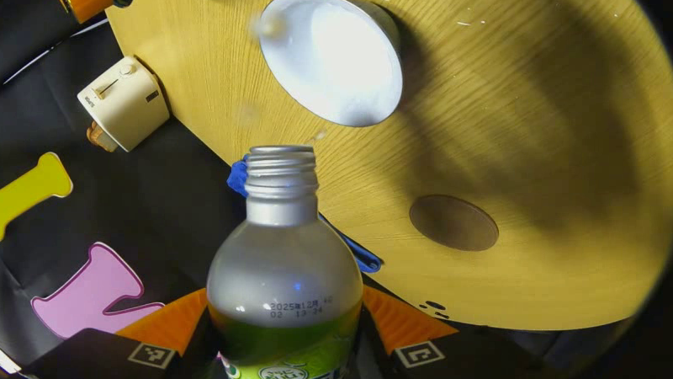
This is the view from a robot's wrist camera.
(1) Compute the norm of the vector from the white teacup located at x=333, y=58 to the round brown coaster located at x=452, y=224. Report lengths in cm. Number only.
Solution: 21.3
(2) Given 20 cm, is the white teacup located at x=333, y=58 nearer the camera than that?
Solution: Yes
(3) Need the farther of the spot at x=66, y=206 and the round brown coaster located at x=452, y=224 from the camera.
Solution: spot at x=66, y=206
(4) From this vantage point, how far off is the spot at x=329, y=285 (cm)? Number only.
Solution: 8.3
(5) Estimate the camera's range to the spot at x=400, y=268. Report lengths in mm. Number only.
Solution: 457
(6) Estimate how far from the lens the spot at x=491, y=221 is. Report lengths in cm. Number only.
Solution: 21.2
